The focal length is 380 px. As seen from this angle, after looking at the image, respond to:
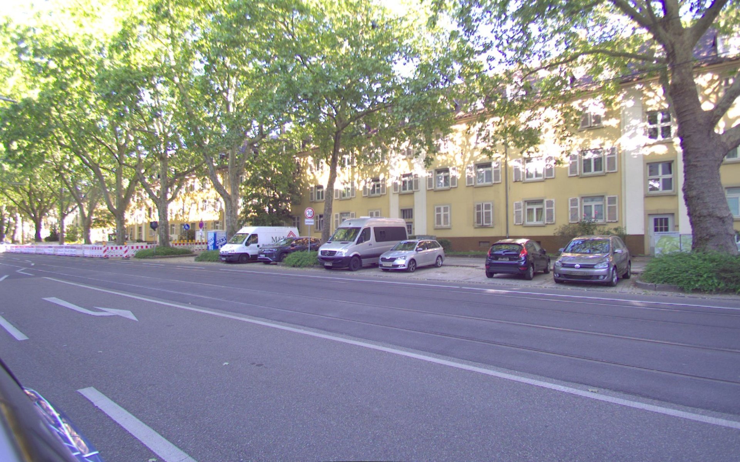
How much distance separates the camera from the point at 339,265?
1802 cm

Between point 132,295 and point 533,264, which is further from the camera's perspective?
point 533,264

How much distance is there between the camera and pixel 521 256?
1381cm

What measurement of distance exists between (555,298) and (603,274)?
4028mm

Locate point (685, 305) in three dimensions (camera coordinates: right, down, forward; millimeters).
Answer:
(6582, 1503, 7894)

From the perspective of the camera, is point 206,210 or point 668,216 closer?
point 668,216

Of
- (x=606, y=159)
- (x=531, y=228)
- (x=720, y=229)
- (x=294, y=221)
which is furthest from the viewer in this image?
(x=294, y=221)

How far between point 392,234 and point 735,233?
44.1ft

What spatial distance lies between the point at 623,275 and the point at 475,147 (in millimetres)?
17443

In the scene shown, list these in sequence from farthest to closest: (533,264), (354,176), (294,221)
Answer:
(294,221)
(354,176)
(533,264)

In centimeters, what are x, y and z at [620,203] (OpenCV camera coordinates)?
(1526, -154, 2290)

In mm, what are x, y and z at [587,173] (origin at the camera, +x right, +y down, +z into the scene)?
(14043, -3431, 24147)

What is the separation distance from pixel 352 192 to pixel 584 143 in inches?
751

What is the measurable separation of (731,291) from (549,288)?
435 centimetres

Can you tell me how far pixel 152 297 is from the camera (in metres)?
9.80

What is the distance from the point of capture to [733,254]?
35.8 feet

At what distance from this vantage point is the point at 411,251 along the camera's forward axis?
58.7 ft

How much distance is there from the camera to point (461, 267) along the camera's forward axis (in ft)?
63.7

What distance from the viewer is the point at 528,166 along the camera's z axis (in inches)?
1049

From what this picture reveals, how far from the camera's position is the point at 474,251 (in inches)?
1120

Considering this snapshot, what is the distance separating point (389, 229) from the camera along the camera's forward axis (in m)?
20.8

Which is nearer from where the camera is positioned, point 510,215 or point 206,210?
point 510,215

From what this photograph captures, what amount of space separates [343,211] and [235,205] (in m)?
11.4
